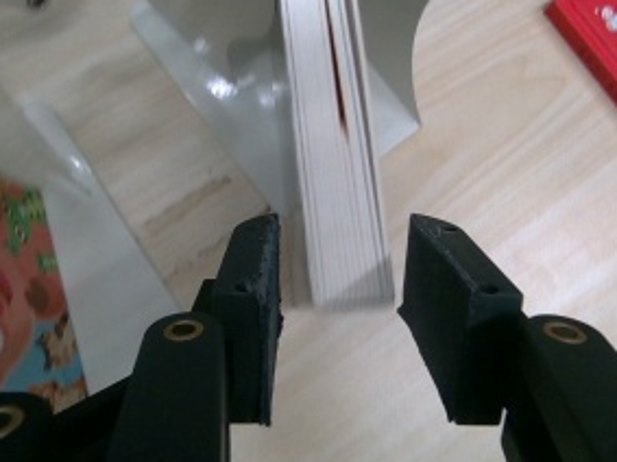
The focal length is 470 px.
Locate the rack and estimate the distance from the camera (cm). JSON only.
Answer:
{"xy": [212, 101], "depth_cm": 22.9}

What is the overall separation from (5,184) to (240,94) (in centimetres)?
11.0

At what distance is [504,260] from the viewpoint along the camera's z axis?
0.229 m

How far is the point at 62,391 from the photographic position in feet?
0.608

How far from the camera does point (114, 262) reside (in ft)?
0.700

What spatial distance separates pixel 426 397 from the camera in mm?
216

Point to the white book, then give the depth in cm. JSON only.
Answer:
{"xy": [336, 157], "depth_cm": 11.7}

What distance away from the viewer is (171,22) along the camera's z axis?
0.234m

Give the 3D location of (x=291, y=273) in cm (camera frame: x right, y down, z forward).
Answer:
(-0.8, 1.9, 21.8)

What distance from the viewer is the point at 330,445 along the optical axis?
20.9 centimetres

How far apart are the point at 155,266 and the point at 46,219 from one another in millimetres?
54

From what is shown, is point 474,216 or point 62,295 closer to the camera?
point 62,295

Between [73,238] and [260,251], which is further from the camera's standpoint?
[73,238]

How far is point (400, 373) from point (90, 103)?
194 millimetres

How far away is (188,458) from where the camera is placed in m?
0.048

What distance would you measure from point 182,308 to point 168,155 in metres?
0.072

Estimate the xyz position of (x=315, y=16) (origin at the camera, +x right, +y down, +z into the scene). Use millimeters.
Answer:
(2, -56, 122)

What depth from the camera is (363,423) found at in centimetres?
21.2

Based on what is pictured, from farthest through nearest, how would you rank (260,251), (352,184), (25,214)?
1. (25,214)
2. (352,184)
3. (260,251)
